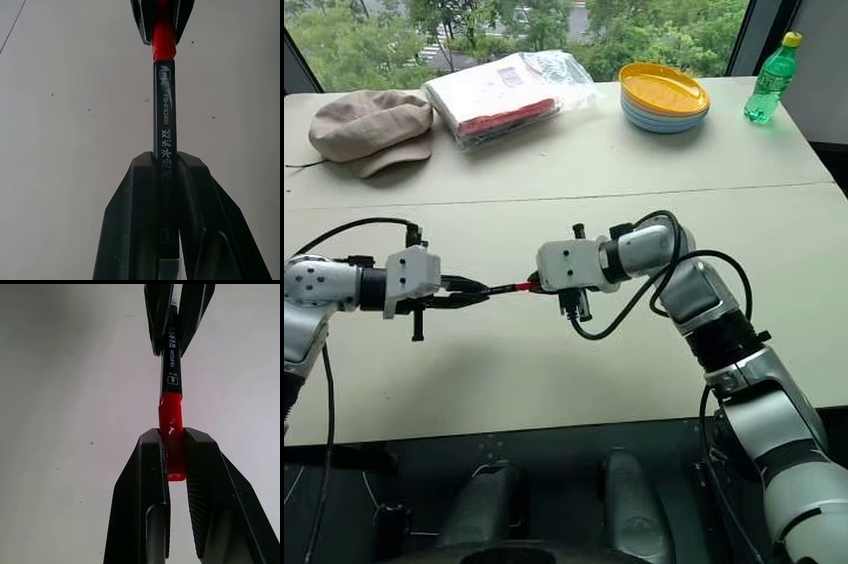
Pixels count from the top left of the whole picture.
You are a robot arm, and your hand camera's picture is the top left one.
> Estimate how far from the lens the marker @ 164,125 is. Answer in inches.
around 3.5 in
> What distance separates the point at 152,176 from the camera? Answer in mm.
around 73 mm
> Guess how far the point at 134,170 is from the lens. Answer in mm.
around 76 mm
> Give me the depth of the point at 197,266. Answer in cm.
around 6.3 cm
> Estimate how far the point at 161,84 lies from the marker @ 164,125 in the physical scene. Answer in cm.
around 1.8 cm
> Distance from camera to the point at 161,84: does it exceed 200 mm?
no
